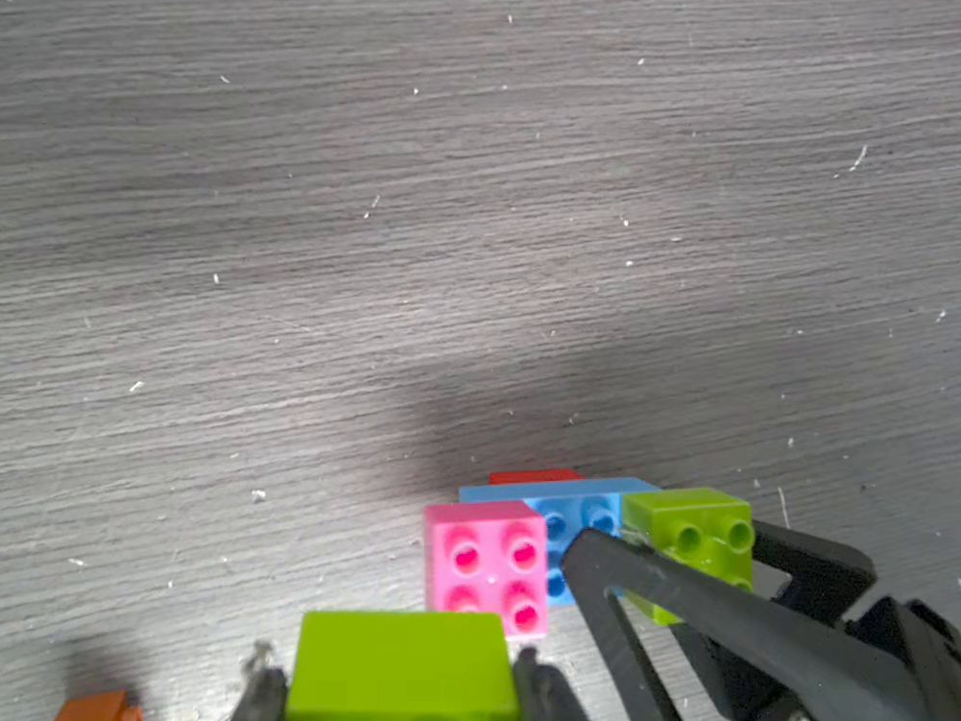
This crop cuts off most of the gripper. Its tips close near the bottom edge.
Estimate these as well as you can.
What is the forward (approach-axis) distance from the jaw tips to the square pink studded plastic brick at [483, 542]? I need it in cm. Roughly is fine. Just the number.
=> 7
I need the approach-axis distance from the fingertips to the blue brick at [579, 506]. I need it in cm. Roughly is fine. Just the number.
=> 10
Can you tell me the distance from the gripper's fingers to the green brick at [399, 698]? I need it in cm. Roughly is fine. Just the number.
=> 2
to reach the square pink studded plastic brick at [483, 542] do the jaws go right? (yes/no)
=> yes
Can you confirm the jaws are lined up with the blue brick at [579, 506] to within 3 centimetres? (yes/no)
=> no
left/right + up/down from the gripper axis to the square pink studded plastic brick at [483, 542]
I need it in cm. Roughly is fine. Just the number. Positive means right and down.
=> (2, 3)
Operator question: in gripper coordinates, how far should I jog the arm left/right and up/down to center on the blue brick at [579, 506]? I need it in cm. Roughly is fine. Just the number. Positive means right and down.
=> (6, 4)
